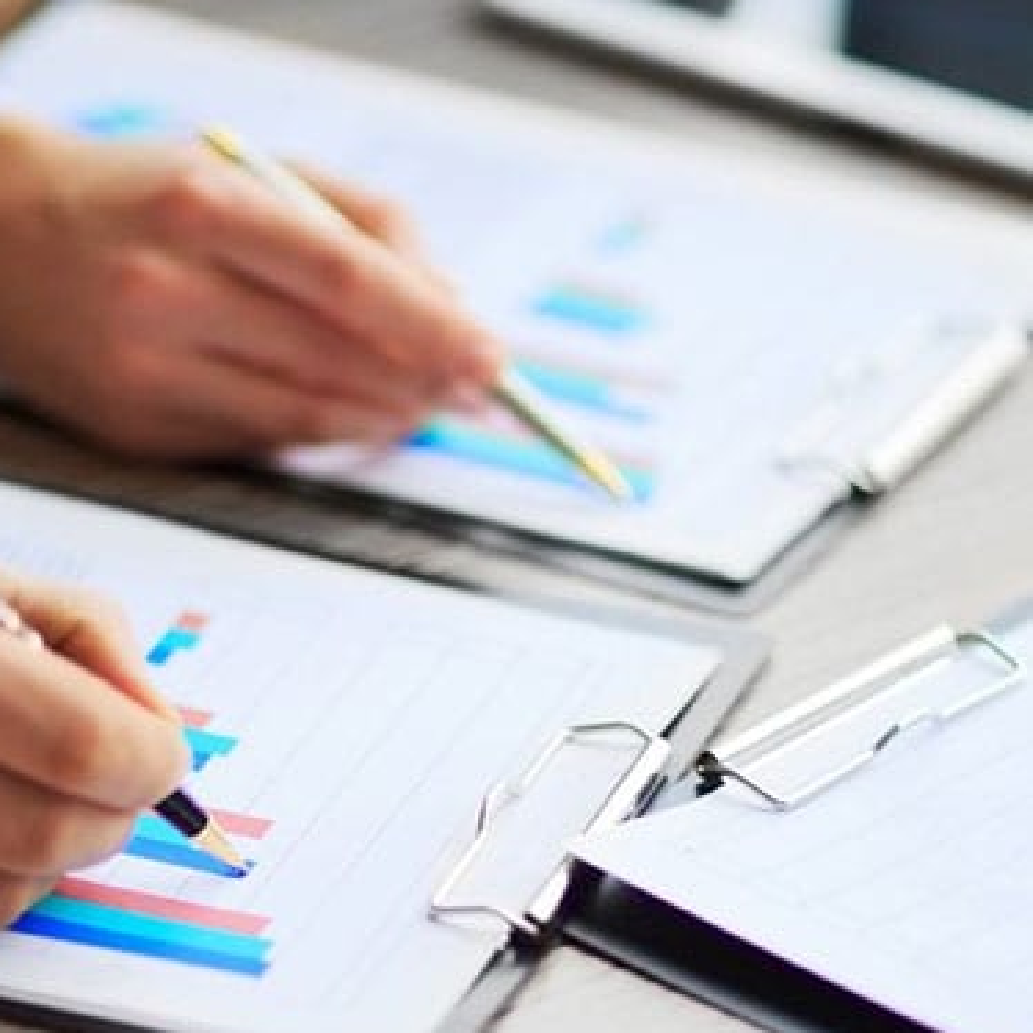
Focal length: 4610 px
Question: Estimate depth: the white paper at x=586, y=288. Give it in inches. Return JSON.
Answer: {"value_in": 46.9}

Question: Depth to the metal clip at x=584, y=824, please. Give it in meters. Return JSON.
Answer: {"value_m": 0.970}

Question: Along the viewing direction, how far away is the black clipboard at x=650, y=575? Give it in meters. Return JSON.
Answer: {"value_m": 1.079}

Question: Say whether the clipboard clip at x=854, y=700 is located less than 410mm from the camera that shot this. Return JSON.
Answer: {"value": false}

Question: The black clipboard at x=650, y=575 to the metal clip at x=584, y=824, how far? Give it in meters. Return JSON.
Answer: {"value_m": 0.124}

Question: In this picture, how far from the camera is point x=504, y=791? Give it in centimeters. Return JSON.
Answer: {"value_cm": 97.7}

